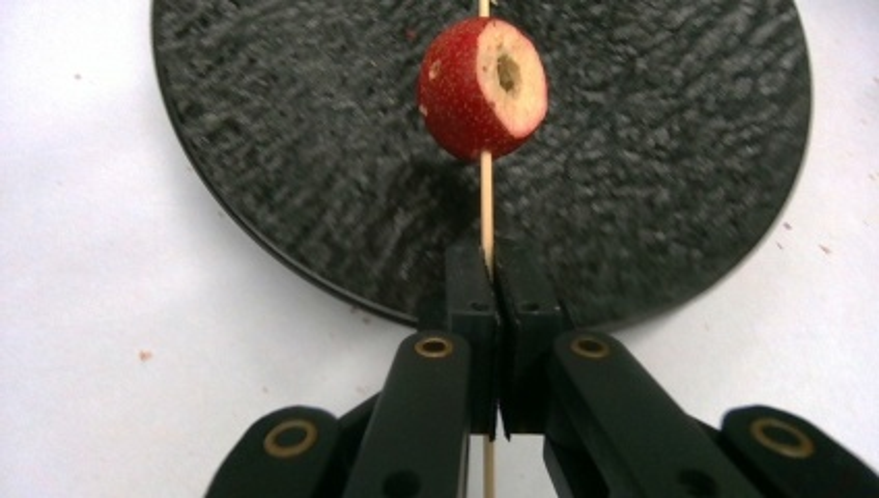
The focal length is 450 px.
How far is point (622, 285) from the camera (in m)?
0.124
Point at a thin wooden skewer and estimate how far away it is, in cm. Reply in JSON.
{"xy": [484, 204], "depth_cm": 9.9}
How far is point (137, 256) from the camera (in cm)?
13.0
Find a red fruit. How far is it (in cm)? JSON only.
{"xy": [467, 88], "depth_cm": 8.9}
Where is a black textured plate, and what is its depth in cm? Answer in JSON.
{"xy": [672, 156], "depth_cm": 14.5}
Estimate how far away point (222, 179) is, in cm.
11.5
